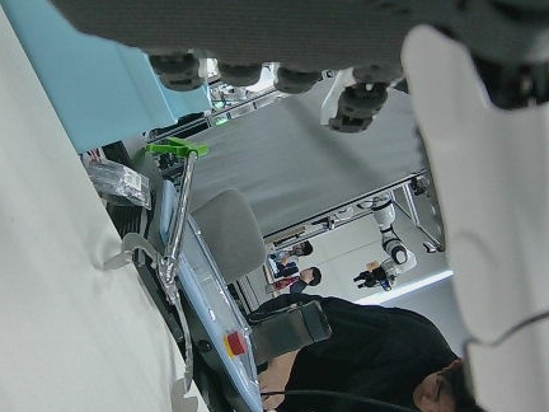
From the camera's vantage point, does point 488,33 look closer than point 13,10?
Yes

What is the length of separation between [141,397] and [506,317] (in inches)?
14.29

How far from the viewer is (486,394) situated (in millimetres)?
102

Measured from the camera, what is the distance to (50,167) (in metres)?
0.410

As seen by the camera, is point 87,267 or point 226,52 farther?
point 87,267

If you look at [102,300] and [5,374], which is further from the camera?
[102,300]

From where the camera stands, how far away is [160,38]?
89 millimetres

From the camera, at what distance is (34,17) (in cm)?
45.0

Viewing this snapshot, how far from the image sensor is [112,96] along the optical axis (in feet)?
1.558

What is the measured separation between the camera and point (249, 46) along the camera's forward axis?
9.1cm

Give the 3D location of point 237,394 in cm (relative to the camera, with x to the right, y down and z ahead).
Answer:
(-4.7, 23.7, 73.6)

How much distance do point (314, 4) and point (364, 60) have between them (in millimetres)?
16

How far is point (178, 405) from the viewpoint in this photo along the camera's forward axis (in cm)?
47.0

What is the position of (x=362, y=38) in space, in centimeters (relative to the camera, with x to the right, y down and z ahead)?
(1.3, -2.5, 8.9)

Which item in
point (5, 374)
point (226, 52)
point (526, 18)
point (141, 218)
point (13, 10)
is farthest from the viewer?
point (141, 218)

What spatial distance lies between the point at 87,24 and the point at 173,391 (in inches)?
17.20

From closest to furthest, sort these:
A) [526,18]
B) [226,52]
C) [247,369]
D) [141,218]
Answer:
[526,18] < [226,52] < [141,218] < [247,369]

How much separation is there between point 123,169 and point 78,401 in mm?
499

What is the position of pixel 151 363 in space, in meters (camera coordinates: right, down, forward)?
(-0.097, 0.125, 0.461)

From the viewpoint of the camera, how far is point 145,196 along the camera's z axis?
0.770 meters

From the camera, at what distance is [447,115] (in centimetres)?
8.3

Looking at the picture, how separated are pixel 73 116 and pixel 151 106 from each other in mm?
66

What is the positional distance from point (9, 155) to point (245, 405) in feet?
1.652
